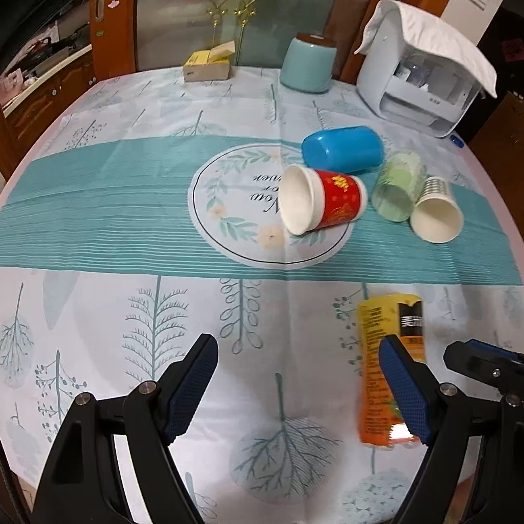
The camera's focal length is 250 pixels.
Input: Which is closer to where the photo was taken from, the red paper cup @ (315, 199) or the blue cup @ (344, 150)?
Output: The red paper cup is nearer.
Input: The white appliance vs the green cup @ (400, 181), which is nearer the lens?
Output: Should be the green cup.
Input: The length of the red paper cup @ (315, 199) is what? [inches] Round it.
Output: Maybe 4 inches.
